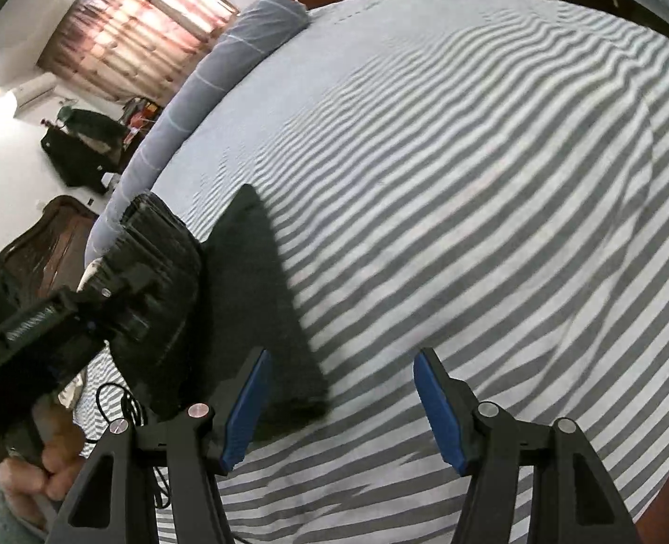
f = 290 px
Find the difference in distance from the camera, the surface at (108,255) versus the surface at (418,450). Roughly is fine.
0.05 meters
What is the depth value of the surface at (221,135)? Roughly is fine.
0.53 meters
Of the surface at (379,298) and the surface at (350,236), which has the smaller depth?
the surface at (379,298)
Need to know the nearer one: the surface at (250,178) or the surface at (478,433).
the surface at (478,433)
